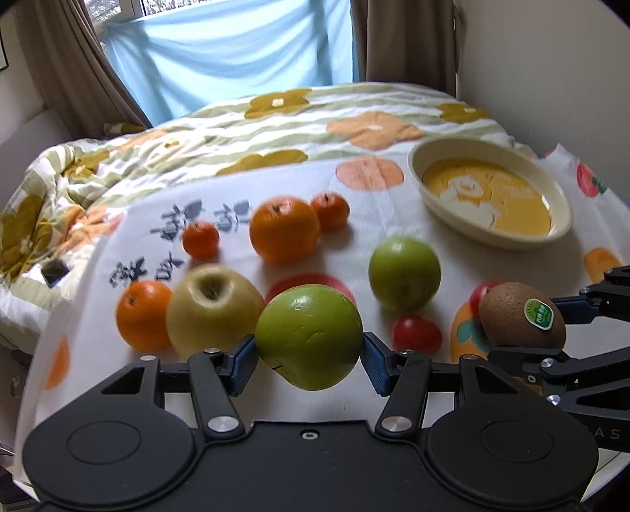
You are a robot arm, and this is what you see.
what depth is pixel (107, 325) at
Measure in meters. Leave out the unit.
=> 0.238
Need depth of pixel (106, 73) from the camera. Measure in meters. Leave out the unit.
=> 1.000
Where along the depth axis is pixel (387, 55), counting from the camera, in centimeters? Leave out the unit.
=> 111.8
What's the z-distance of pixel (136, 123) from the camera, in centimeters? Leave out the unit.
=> 130.9
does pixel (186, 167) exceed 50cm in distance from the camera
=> yes
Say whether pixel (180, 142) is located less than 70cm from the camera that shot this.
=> no
